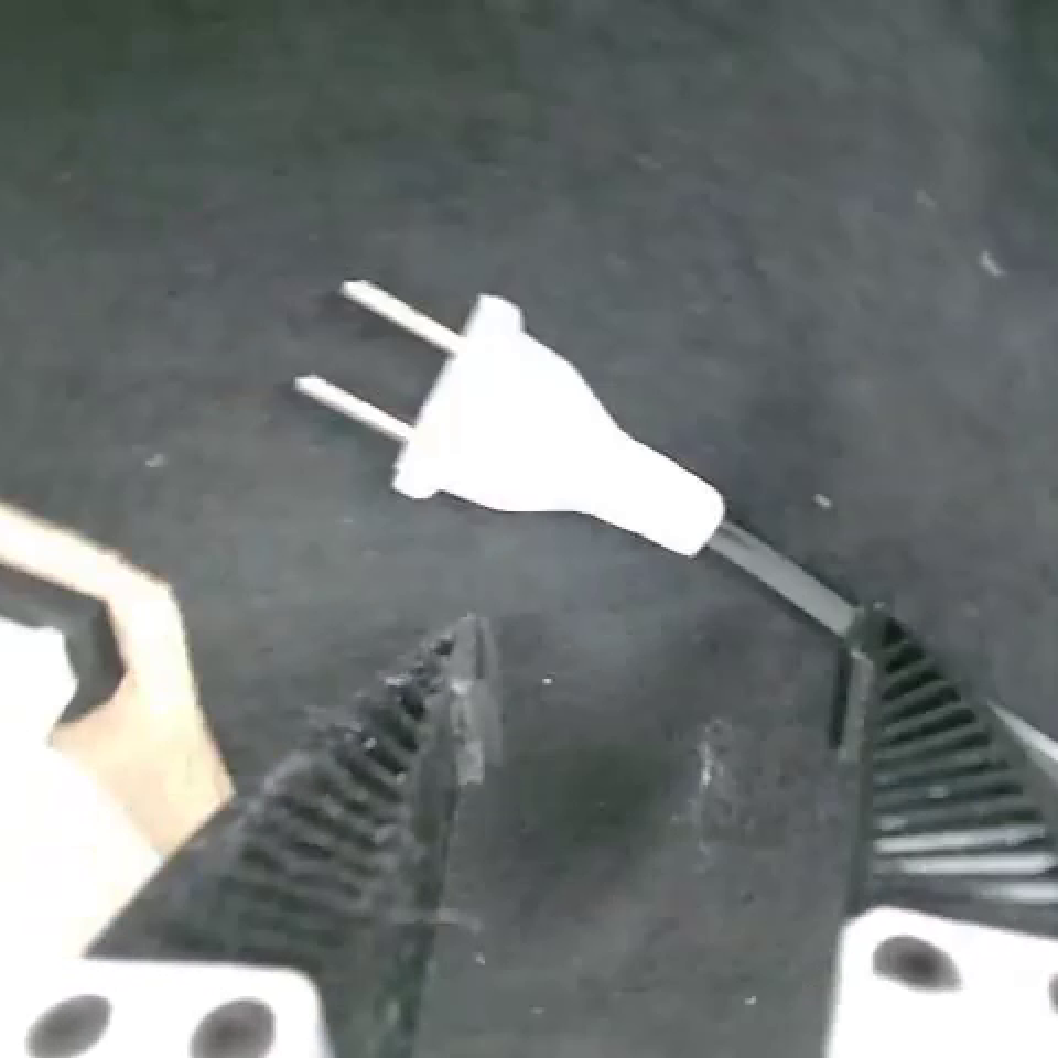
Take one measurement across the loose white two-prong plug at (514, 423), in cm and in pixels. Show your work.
Real size ≈ 2.3 cm
Endpoints: (496, 510), (533, 338)
Size in the image = √((533 - 496)² + (510 - 338)²) = 176 px
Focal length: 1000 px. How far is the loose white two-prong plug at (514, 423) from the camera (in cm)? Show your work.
Depth = focal length × real size / size in the image = 1000 × 2.3 / 176 = 13.1 cm
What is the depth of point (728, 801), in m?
0.158
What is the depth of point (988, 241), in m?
0.125
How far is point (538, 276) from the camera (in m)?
0.121
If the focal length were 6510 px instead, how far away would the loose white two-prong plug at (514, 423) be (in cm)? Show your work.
Depth = focal length × real size / size in the image = 6510 × 2.3 / 176 = 85.1 cm
